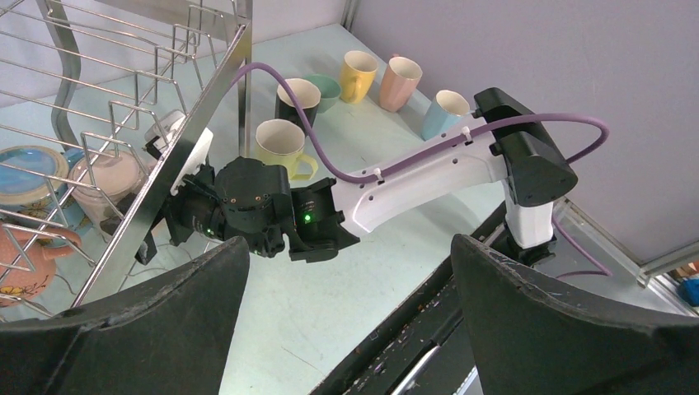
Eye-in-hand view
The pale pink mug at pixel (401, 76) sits 85.0 cm from the camera.
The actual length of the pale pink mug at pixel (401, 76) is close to 12.7 cm.
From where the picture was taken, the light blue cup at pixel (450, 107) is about 80.5 cm away.
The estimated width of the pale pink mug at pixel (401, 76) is 7.7 cm.
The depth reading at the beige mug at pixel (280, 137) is 62.6 cm.
